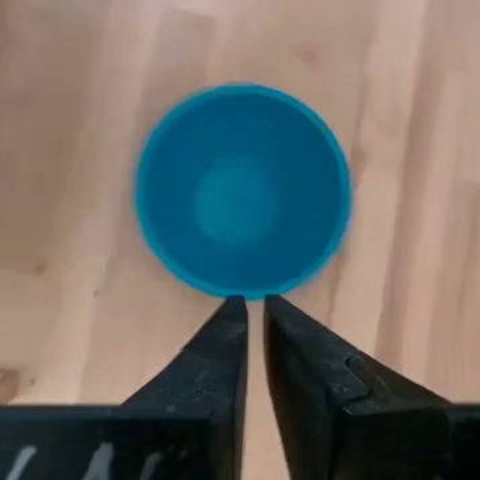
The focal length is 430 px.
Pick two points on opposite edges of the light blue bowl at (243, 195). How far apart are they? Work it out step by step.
True size ~ 15.1 cm
Opposite edges: (136, 191), (350, 191)
Size in pixels = 350 - 136 = 214 px
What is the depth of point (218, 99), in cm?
31.0
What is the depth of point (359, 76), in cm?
38.8
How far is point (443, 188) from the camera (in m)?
0.39
